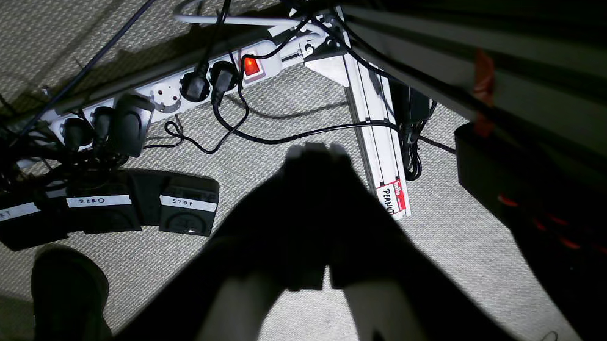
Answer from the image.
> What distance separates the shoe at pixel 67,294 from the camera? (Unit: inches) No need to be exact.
Somewhere near 22 in.
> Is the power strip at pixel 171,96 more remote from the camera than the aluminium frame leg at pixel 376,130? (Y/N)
N.
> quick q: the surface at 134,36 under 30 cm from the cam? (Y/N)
N.
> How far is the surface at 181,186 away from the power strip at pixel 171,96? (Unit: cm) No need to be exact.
About 16 cm, straight-line.
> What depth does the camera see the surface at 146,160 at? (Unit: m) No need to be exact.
0.57 m.
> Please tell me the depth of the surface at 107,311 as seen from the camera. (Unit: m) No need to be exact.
0.69 m or so.
